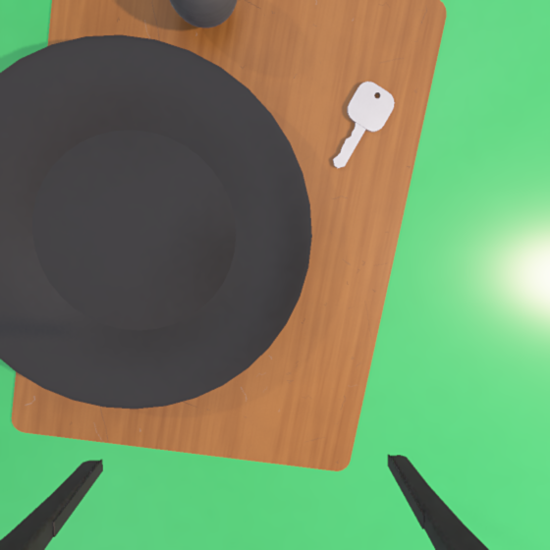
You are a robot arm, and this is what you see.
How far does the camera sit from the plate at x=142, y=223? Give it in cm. 23.1 centimetres
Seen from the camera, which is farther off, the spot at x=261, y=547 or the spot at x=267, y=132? The spot at x=261, y=547
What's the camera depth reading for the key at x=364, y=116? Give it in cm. 23.2 centimetres
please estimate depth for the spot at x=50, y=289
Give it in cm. 23.2 centimetres
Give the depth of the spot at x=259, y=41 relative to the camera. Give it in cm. 22.6 centimetres
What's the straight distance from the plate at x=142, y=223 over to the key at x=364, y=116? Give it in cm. 15.4 centimetres
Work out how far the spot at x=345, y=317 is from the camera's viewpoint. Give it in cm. 25.2 centimetres
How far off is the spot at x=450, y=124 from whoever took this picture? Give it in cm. 24.0 centimetres
